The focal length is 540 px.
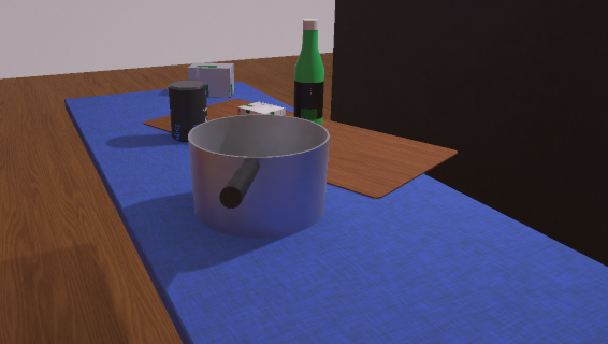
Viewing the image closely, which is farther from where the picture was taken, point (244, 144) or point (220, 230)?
point (244, 144)

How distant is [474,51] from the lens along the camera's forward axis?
1233mm

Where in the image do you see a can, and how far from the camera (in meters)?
(187, 108), 1.045 meters

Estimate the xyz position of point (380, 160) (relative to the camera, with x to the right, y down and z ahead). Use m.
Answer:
(0.140, -0.021, 0.999)

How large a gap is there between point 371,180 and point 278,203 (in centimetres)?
25.2

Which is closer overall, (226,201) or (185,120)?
(226,201)

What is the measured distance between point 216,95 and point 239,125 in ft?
1.957

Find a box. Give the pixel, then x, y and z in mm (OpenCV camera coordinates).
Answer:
(214, 77), at (-235, -245, 1407)

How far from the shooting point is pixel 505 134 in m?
1.194

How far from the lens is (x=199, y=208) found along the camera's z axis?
2.463ft

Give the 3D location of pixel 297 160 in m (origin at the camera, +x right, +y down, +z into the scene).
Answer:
(-0.010, -0.015, 0.695)

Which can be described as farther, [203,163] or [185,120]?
[185,120]

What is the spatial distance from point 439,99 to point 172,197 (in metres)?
0.779

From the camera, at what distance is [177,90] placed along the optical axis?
1034 mm

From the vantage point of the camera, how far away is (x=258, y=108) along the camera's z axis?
122.2cm

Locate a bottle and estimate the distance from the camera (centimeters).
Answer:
(309,76), 106.3 centimeters

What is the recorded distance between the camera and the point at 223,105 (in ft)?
4.396

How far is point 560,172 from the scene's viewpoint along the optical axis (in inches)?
42.95

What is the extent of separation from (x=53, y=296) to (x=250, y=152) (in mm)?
1242

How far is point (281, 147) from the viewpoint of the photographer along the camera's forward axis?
2.861 feet

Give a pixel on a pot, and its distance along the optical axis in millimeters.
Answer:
(276, 184), 695 millimeters
